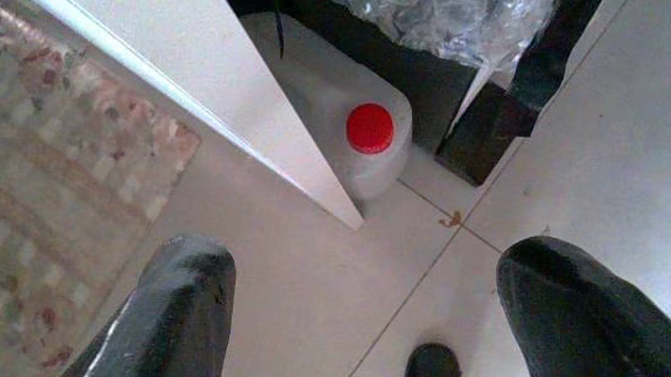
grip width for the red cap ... 1.6 inches
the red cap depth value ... 17.5 inches
